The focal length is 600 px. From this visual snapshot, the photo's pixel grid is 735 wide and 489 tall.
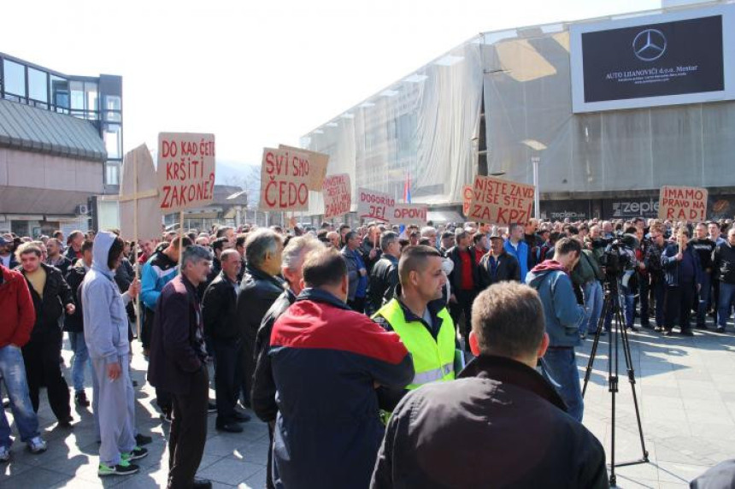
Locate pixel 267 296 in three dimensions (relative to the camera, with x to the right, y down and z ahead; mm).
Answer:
(-762, 396, 4555)

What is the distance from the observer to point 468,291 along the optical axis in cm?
944

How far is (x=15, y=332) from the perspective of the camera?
17.5ft

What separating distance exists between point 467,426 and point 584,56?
32.5 metres

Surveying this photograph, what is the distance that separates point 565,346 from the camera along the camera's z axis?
4871mm

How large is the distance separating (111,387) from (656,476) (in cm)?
446

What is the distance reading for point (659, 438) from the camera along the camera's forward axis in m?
5.51

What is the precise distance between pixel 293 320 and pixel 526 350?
45.0 inches

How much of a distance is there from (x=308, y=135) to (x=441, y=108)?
23.1 metres

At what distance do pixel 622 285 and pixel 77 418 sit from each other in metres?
8.46

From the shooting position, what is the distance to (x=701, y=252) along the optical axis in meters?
11.2

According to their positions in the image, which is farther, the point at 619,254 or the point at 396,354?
the point at 619,254

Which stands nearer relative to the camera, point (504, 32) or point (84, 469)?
point (84, 469)

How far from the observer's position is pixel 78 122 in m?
30.4

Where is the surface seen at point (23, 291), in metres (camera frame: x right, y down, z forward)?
(-3.12, 0.42, 5.40)

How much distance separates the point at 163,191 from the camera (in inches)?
268

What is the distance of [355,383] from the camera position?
253 cm

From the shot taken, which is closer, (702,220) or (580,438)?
(580,438)

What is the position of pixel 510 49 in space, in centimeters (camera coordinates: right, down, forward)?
(754, -1029, 3136)

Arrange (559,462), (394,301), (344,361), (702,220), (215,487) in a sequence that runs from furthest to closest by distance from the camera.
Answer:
(702,220) → (215,487) → (394,301) → (344,361) → (559,462)

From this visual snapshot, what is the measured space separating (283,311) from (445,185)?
1253 inches

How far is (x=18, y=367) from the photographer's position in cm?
539

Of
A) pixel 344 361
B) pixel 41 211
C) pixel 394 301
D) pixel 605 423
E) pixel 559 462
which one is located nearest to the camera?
pixel 559 462
